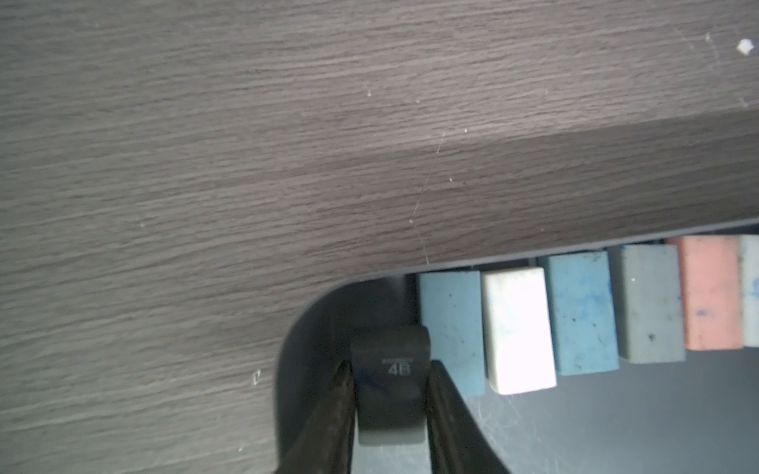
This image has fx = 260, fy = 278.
Question: Am I to the right of the storage box at (616, 430), meaning I should slide left?
1. Yes
2. No
Answer: 2

Question: What's the range from the camera to the storage box at (616, 430)?
1. 2.8 inches
2. 4.6 inches
3. 7.4 inches
4. 11.9 inches
Answer: 2

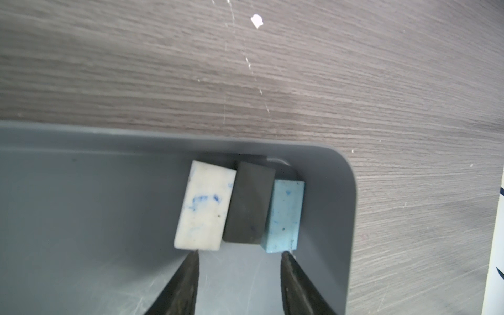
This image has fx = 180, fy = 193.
Question: Am I to the right of the storage box at (82, 218), meaning I should slide left?
1. Yes
2. No
Answer: 1

Question: What's the range from the camera to the storage box at (82, 218)?
1. 7.2 inches
2. 5.0 inches
3. 3.4 inches
Answer: 3

